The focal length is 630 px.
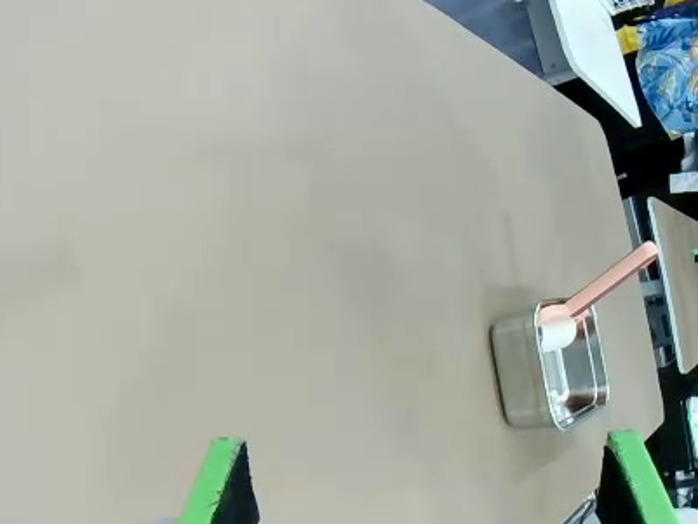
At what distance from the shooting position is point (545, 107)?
2.934ft

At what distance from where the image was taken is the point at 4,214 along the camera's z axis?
0.27 metres

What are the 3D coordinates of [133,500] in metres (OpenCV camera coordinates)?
(-0.109, 0.116, 0.286)

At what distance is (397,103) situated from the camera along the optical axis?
0.56 m

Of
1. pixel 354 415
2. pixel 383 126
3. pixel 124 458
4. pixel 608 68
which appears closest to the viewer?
pixel 124 458

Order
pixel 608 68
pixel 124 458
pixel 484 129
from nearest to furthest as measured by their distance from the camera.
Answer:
1. pixel 124 458
2. pixel 484 129
3. pixel 608 68

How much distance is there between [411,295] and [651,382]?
748mm

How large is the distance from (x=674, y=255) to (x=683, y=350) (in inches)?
14.54

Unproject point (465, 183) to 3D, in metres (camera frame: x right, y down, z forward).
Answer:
(0.118, -0.080, 0.632)

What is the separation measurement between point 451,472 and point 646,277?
5.553 feet

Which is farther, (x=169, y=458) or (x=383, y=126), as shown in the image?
(x=383, y=126)

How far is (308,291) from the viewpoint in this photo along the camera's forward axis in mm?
420

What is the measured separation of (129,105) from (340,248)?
0.18 meters

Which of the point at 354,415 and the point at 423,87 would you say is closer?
the point at 354,415

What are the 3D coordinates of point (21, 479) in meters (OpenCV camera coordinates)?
(-0.148, 0.095, 0.245)

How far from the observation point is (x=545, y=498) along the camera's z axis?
24.17 inches

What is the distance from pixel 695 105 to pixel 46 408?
195.5 cm

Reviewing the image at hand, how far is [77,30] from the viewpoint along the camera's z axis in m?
0.32

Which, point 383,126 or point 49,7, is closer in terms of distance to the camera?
point 49,7

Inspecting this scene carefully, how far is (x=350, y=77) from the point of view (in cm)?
51.5

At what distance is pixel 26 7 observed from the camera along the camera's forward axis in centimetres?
29.4

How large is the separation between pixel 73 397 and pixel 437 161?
416mm

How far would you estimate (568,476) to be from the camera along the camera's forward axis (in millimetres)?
671
